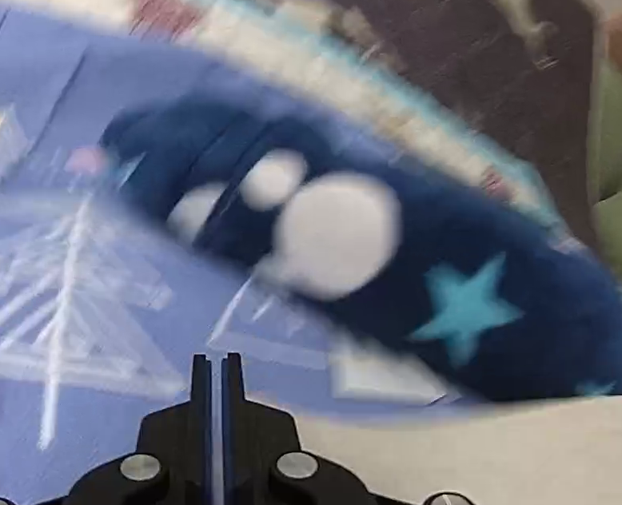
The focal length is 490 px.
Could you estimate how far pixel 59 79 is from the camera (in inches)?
13.15

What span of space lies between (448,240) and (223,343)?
120 millimetres

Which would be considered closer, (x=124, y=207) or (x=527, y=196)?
(x=124, y=207)

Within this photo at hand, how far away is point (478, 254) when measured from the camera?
0.239 metres

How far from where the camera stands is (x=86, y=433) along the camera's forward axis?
139mm

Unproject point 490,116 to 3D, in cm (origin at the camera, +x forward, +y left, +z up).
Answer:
(87.9, -35.3, 25.5)

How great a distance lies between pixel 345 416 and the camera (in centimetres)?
20.3

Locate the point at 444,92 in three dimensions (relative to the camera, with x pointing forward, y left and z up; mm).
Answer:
(818, -245, 278)

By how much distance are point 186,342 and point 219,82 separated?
316mm

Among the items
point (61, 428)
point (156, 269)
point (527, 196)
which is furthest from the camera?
point (527, 196)

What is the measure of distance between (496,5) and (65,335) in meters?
1.061

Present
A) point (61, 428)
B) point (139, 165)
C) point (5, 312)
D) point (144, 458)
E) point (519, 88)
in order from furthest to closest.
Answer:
point (519, 88)
point (139, 165)
point (5, 312)
point (61, 428)
point (144, 458)

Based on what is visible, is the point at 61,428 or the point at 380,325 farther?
the point at 380,325

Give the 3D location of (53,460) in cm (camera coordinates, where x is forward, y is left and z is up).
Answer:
(12.7, 7.7, -6.6)

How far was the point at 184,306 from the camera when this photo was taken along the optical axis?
21.5cm

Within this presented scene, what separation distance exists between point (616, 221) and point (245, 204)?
1274 mm

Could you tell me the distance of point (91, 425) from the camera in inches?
5.59

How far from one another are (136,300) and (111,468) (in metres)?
0.136

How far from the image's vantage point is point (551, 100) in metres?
1.000

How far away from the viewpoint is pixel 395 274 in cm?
24.3

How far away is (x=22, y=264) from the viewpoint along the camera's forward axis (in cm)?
18.3

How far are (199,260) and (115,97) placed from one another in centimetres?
17.6

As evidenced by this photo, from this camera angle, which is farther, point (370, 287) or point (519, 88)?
point (519, 88)
